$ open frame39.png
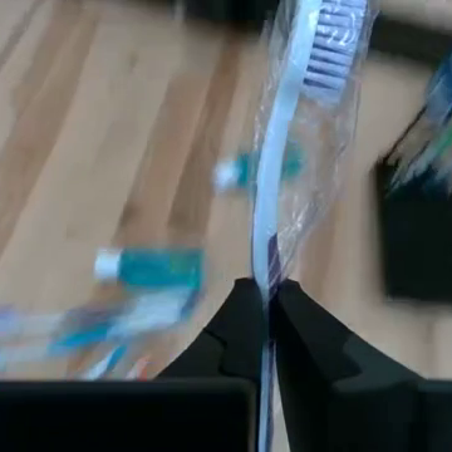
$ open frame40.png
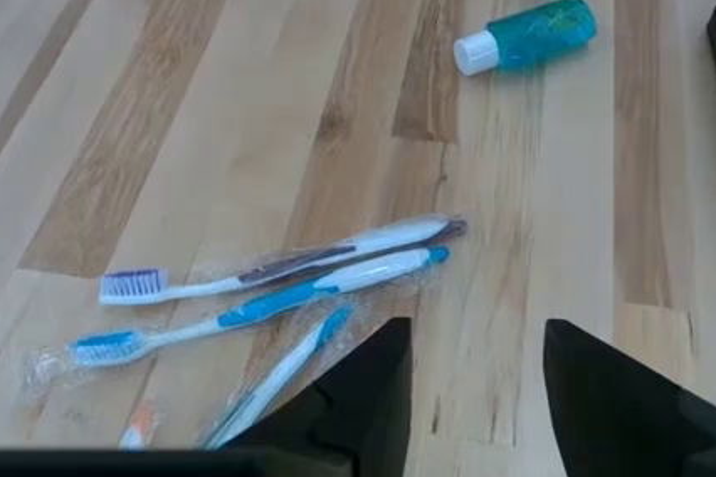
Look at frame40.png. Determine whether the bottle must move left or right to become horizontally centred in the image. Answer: left
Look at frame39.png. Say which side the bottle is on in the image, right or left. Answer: left
